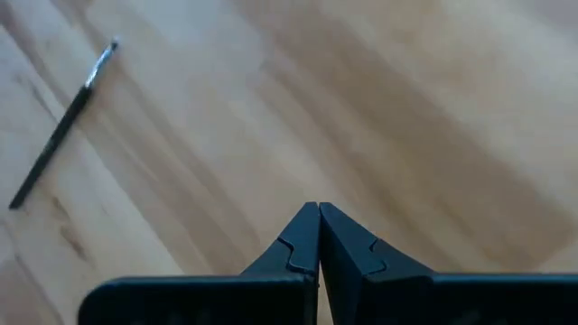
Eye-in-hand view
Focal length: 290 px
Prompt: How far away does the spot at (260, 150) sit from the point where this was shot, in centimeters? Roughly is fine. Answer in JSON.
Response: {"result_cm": 17}

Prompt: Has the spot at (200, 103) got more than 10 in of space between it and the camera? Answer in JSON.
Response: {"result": false}

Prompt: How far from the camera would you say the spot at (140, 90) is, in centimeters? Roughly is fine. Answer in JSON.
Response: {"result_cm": 19}

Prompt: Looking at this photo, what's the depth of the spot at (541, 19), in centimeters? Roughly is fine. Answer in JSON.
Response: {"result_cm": 14}

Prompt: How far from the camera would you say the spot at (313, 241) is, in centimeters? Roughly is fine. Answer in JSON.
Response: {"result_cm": 7}

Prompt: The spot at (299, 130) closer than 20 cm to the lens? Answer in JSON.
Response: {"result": true}

